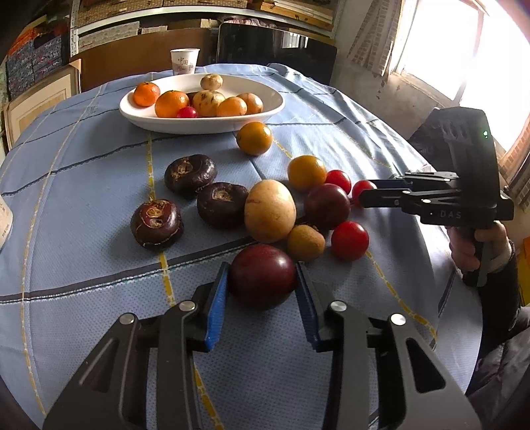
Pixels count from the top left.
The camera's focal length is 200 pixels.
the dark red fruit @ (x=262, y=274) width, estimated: 3.7 cm
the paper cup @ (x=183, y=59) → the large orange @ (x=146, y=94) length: 21.4 cm
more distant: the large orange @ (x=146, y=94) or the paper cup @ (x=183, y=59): The paper cup
